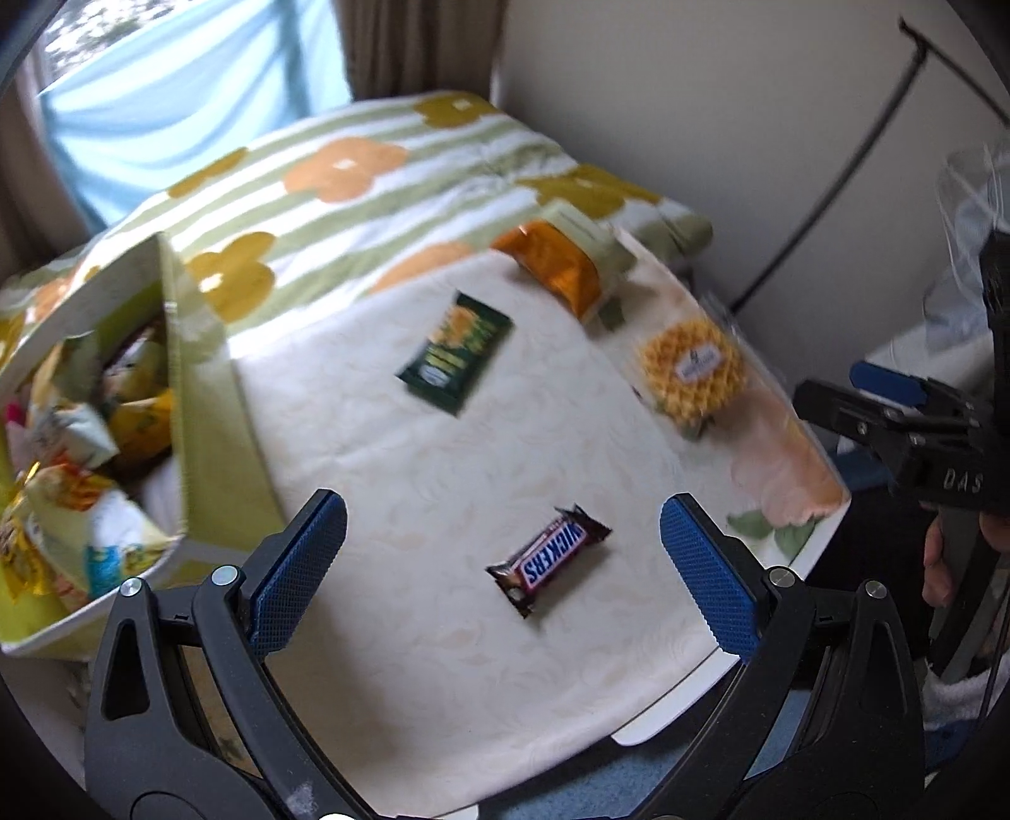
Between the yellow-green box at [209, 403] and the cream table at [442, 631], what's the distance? 0.209 m
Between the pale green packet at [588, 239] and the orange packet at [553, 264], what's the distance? 0.040 m
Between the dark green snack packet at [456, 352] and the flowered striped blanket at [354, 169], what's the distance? 0.697 m
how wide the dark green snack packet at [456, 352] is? 0.054 m
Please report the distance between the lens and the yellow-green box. 0.195 m
